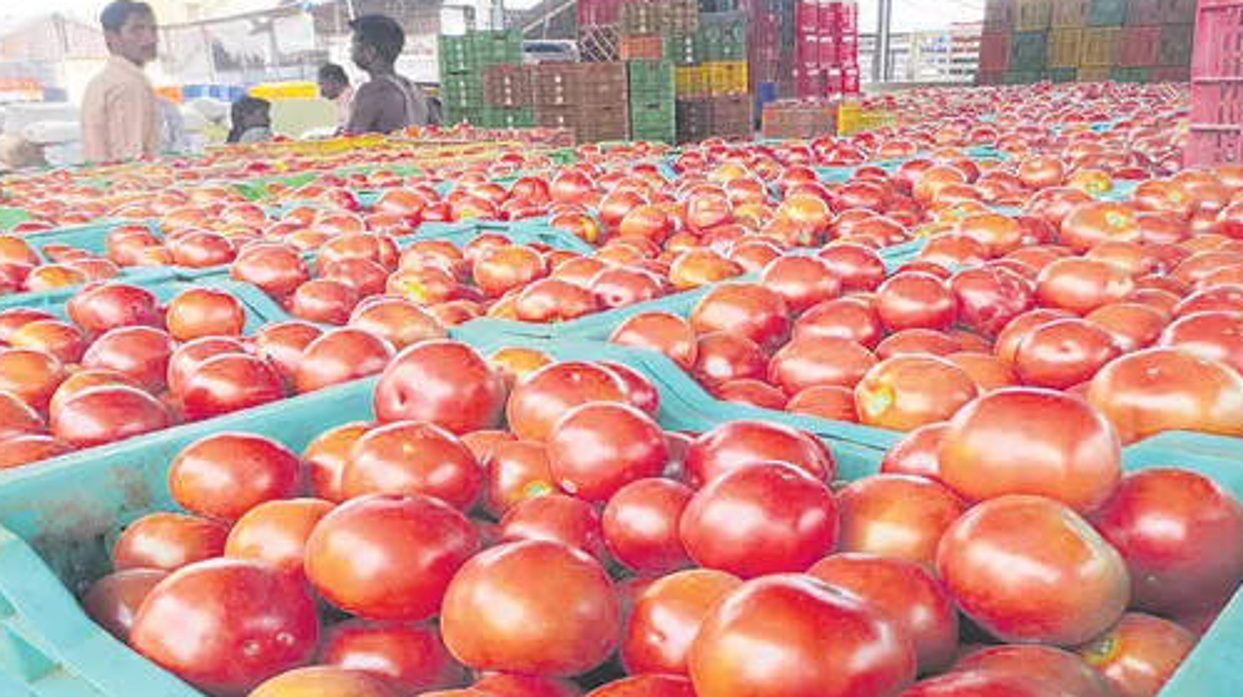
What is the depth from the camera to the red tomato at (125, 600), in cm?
42.2
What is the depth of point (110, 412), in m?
0.60
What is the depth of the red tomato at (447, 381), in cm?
57.6
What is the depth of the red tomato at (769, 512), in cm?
40.1
